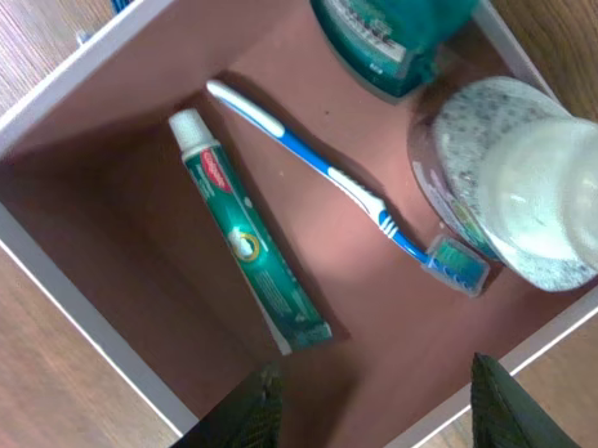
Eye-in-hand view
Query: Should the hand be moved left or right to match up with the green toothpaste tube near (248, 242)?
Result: left
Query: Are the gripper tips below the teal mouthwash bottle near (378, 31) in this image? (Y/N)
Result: Y
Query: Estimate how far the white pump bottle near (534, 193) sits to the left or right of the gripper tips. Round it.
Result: right 5 cm
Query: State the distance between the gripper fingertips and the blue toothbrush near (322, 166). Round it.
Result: approximately 16 cm
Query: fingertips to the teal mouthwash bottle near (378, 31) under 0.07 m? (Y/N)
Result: N
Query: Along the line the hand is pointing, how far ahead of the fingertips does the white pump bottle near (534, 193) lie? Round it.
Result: approximately 4 cm
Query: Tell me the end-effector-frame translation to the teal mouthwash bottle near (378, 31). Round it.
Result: right 1 cm, up 7 cm, forward 8 cm
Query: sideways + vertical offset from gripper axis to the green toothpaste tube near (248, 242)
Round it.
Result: left 6 cm, down 3 cm
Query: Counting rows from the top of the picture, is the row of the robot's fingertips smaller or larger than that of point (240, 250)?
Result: larger
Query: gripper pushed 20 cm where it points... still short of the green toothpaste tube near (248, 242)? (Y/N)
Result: N
